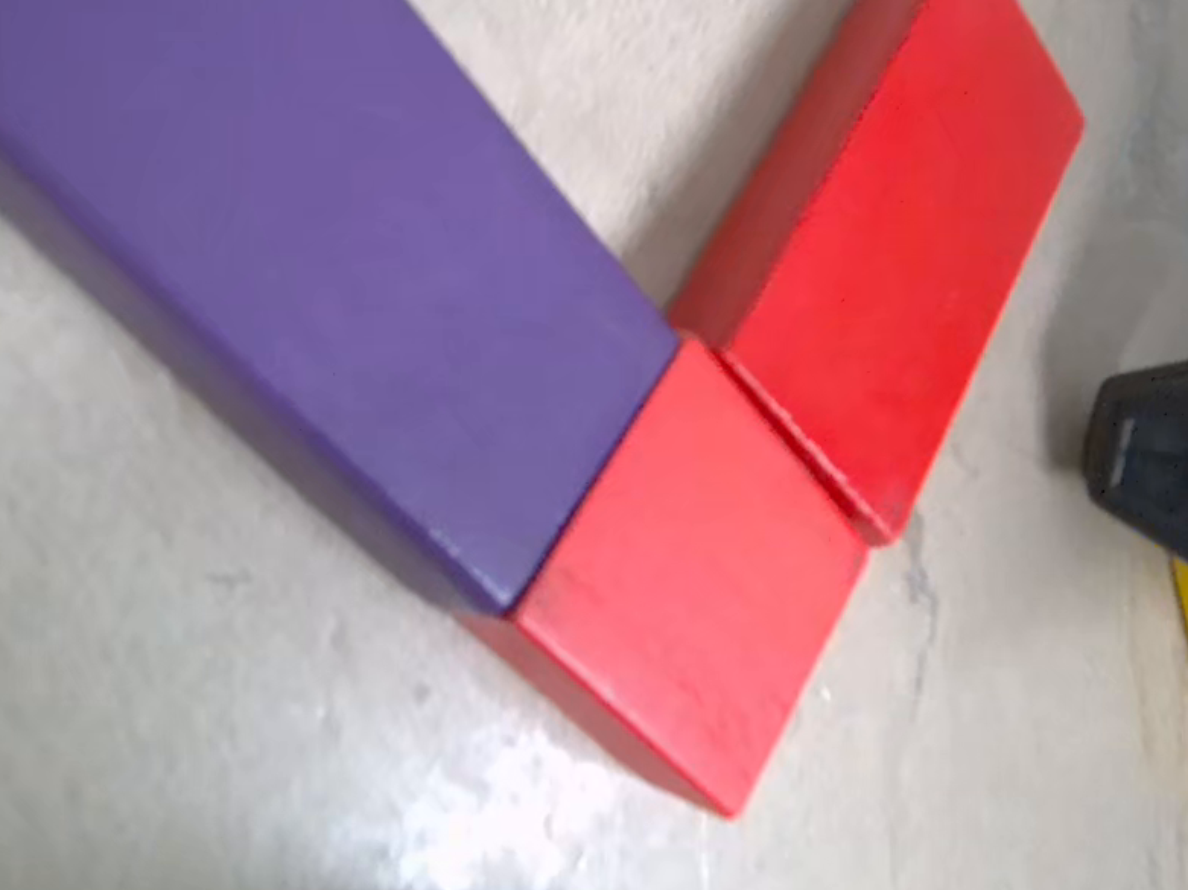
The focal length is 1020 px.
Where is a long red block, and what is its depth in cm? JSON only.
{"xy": [851, 280], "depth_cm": 10.3}
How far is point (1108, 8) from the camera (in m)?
0.158
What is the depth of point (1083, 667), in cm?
14.9
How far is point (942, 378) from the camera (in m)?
0.110
